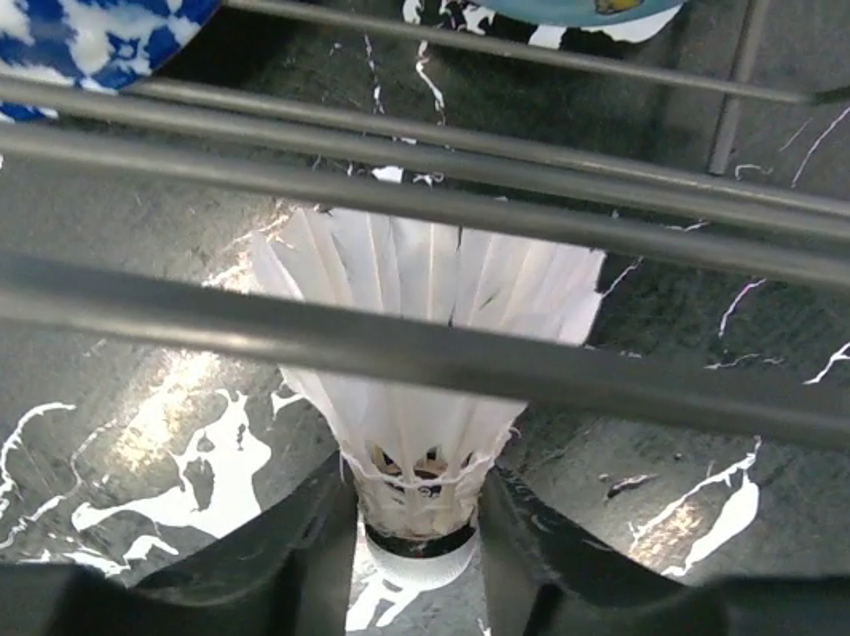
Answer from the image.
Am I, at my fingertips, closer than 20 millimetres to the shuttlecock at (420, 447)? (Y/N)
N
